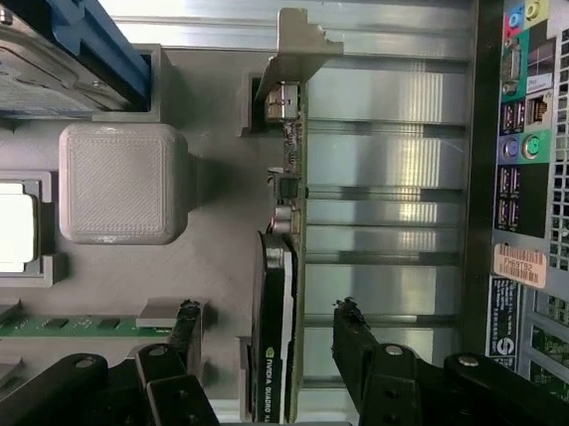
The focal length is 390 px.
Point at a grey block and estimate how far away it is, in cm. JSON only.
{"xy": [123, 183], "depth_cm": 9.0}
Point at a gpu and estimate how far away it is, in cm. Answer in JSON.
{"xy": [286, 204], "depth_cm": 16.6}
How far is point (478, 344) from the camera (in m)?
0.229
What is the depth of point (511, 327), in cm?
22.7
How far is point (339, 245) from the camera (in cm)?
24.0
